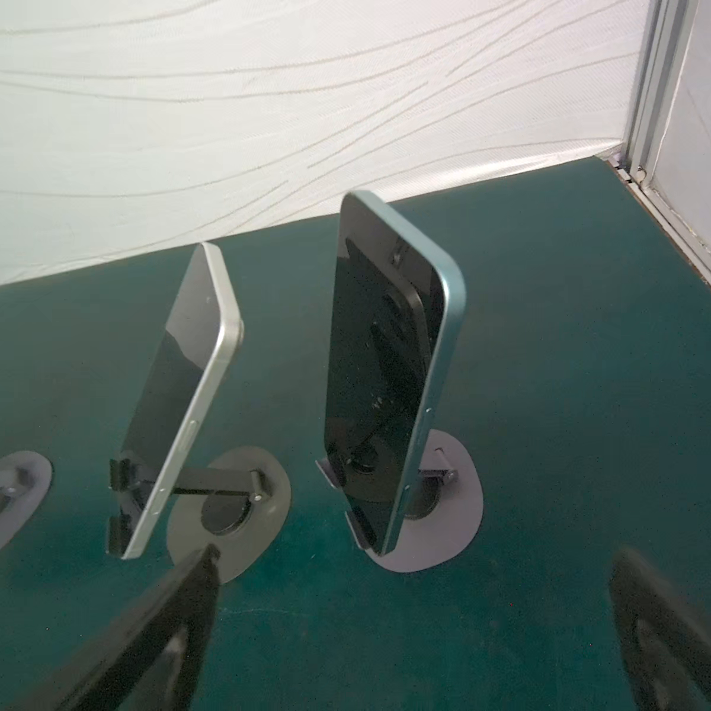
Aim at the teal phone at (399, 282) image vertical direction:
up
forward distance from the fingertips along the tool axis to the grey disc-based stand at (435, 537):
11.0 cm
L/R of the grey disc-based stand at (435, 537) w.r.t. gripper:
right
the teal phone offset from gripper (L/R):
0.4 cm to the left
TCP approach distance the teal phone:
8.1 cm
